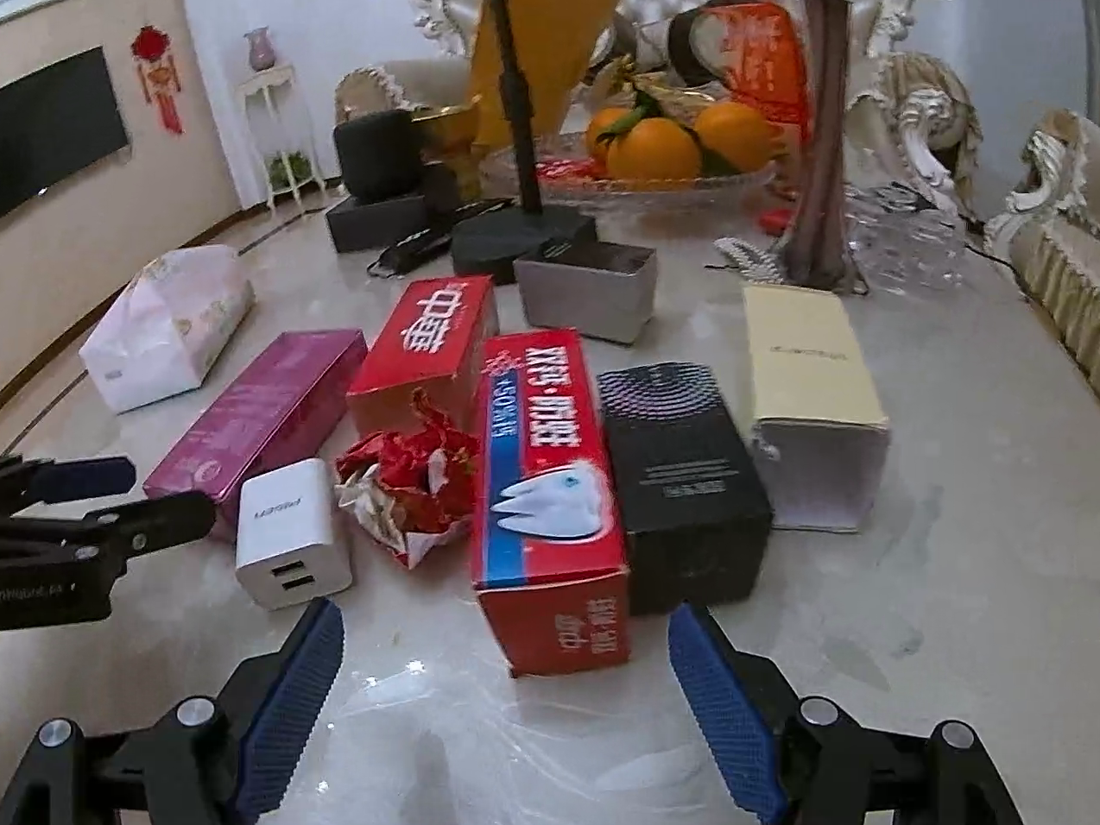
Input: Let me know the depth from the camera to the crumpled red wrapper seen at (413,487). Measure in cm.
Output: 17.1 centimetres
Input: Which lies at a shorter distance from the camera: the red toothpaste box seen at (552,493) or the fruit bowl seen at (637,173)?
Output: the red toothpaste box
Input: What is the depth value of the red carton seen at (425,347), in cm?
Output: 21.8 centimetres
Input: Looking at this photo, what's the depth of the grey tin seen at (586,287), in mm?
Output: 250 millimetres
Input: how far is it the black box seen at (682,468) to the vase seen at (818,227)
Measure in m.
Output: 0.247 metres
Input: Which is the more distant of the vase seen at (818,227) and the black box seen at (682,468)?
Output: the vase
